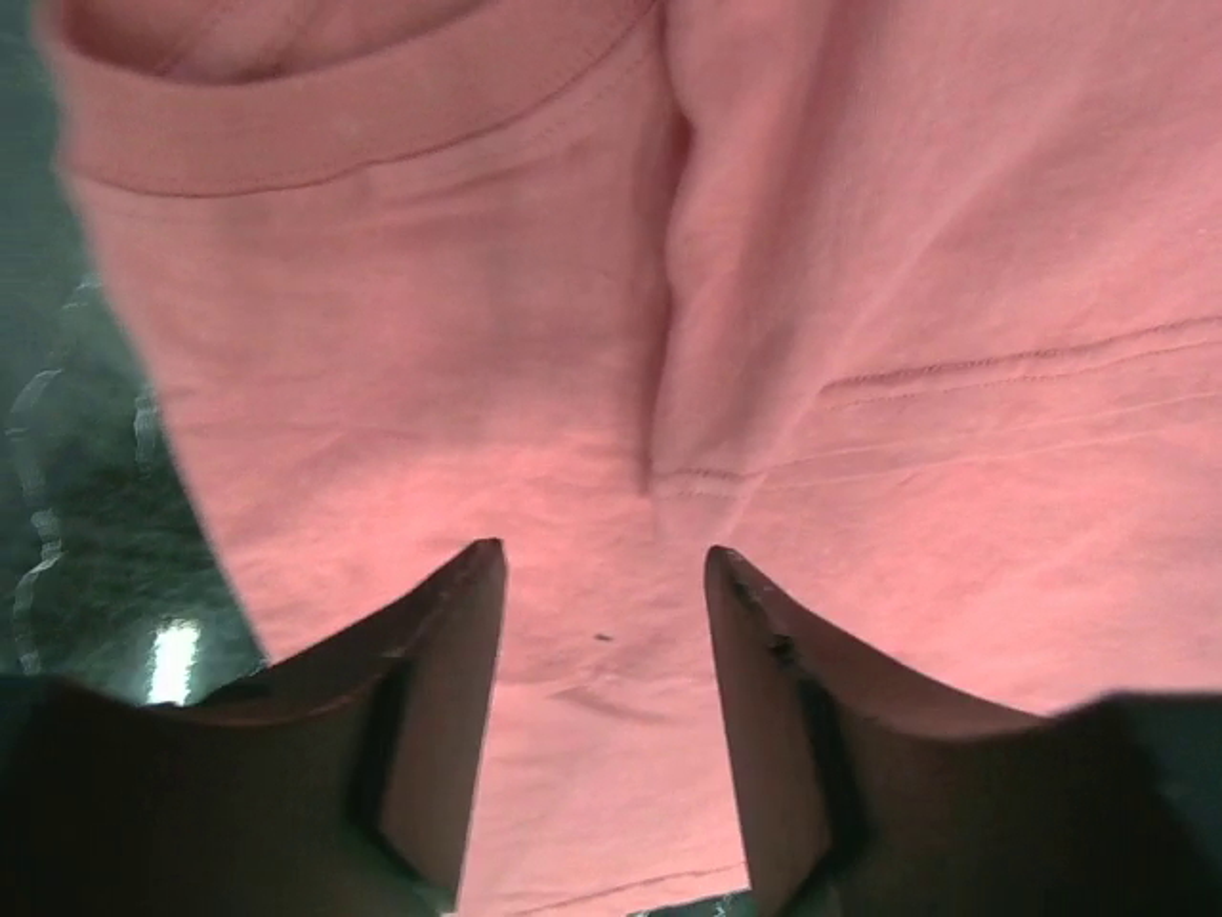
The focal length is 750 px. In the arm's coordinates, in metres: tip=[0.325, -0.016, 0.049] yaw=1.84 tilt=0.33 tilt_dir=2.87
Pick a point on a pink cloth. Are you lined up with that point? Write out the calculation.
Pink cloth: pixel (837, 291)
Where the gripper would land: (580, 468)
Error right in the picture: about 0.051 m
Error up in the picture: about 0.046 m
Picture right, in the arm's axes = (cos(yaw), sin(yaw)) = (cos(1.84), sin(1.84)) = (-0.266, 0.964)
Picture up, in the arm's axes = (-sin(yaw), cos(yaw)) = (-0.964, -0.266)
Move = error right * picture right + error up * picture up = 0.051 * (-0.266, 0.964) + 0.046 * (-0.964, -0.266) = (-0.058, 0.037) m
Goal = tip + move = (0.325, -0.016) + (-0.058, 0.037) = (0.267, 0.021) m
Distance to move = sqrt((-0.058)^2 + 0.037^2) = 0.069 m
Lined up (within 0.02 m)? 0.069 >= 0.02, so no
